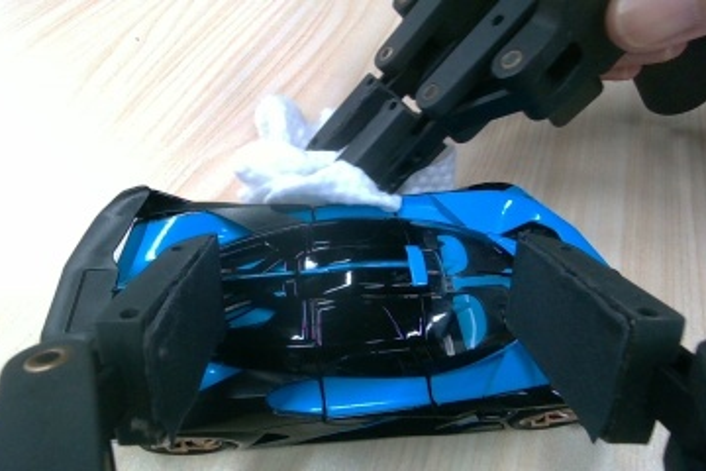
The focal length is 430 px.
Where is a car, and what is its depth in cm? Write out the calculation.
Pixel: (369, 350)
Opposite edges: (353, 207), (362, 437)
Apparent span = √((362 - 353)² + (437 - 207)²) = 230 px
Actual span ≈ 5.5 cm
Depth = focal length × actual span / apparent span = 430 × 5.5 / 230 = 10.3 cm
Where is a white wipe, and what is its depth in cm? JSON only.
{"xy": [287, 173], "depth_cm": 11.9}
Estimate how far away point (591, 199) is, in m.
0.16
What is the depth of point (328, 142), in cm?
13.8
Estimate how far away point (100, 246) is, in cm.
11.3
